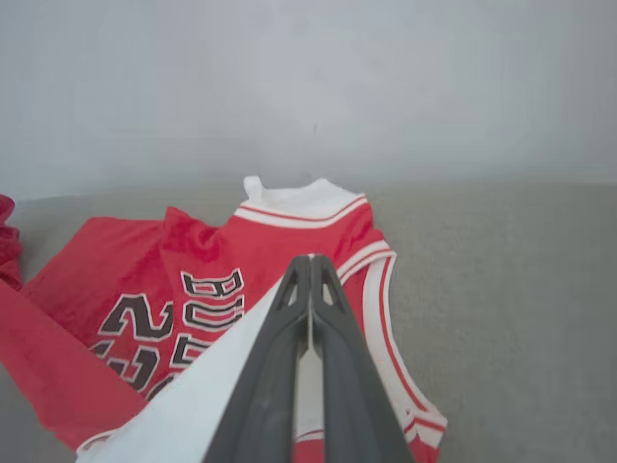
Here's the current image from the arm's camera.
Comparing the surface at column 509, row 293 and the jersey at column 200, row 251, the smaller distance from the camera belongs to the surface at column 509, row 293.
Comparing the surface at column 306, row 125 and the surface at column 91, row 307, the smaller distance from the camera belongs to the surface at column 91, row 307.
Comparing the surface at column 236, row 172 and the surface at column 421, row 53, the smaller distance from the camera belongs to the surface at column 421, row 53.
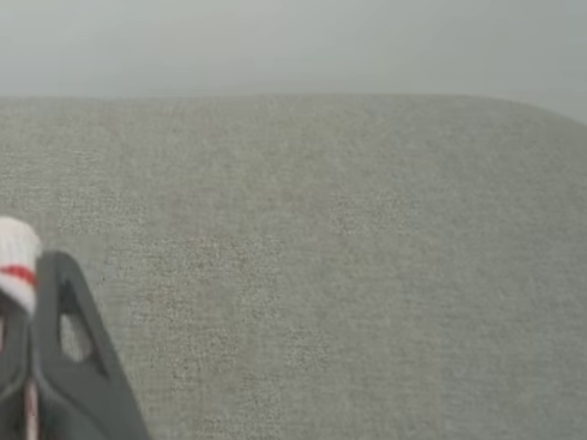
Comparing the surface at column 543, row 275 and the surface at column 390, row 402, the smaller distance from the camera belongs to the surface at column 390, row 402.
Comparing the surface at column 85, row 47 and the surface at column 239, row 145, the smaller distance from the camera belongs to the surface at column 239, row 145.
